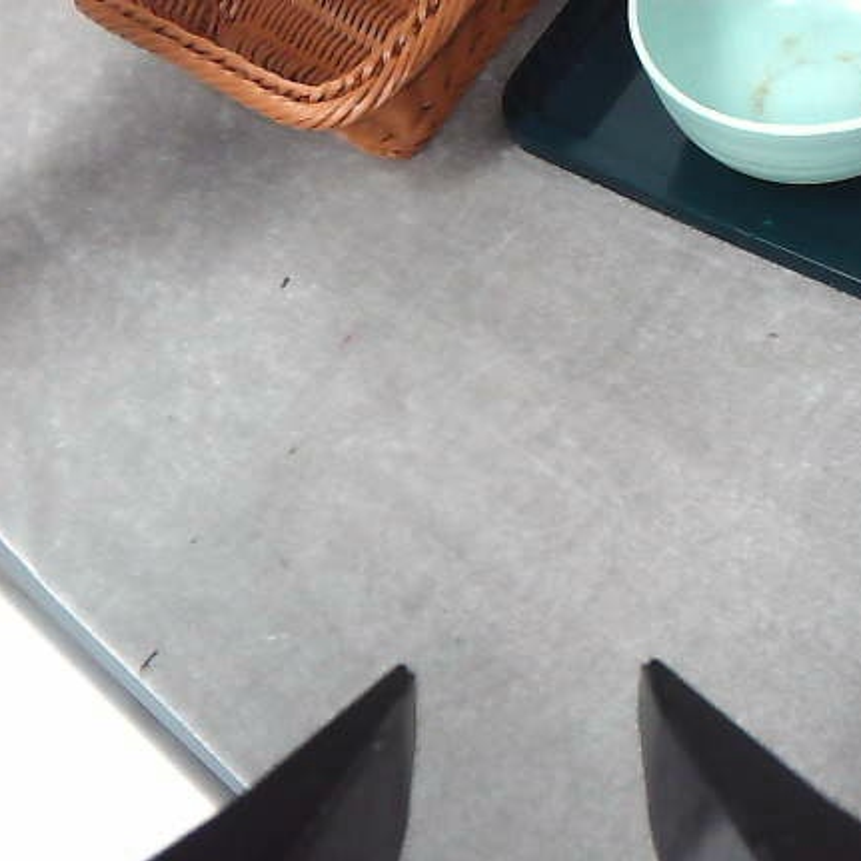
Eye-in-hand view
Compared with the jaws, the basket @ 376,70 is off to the left.
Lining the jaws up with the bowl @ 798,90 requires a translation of 99 mm to the right and 84 mm up.
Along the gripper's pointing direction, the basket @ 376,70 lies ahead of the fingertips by 239 mm.
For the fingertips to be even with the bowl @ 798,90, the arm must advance 253 mm.
